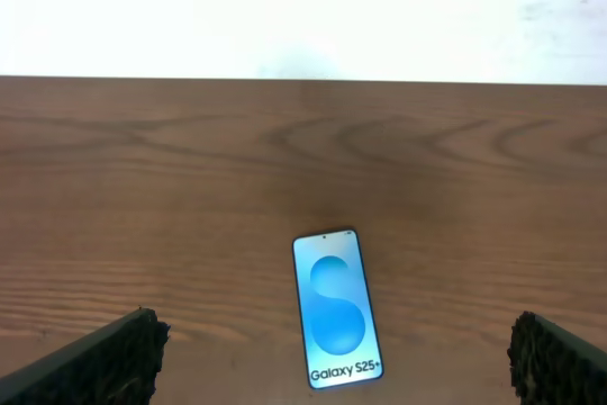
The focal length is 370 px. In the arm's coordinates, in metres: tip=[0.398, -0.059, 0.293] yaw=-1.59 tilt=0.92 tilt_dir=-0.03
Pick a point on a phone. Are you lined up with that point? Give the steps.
Phone: pixel (343, 358)
Spot straight below the gripper: (332, 369)
Gap right in the image: about 0.011 m
Gap up in the image: about 0.010 m
Image right, in the arm's axes = (cos(yaw), sin(yaw)) = (cos(-1.59), sin(-1.59)) = (-0.019, -1.000)
Image up, in the arm's axes = (-sin(yaw), cos(yaw)) = (1.000, -0.019)
Move = gap right * image right + gap up * image up = 0.011 * (-0.019, -1.000) + 0.010 * (1.000, -0.019) = (0.010, -0.011) m
New position = tip + move = (0.398, -0.059) + (0.010, -0.011) = (0.408, -0.070) m
Distance to move = sqrt(0.010^2 + (-0.011)^2) = 0.015 m
Lined up (within 0.02 m)? 0.015 < 0.02, so yes
